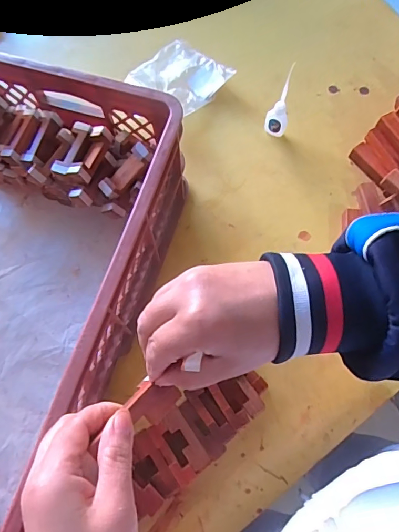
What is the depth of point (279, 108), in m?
0.600
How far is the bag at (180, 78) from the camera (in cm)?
68.6
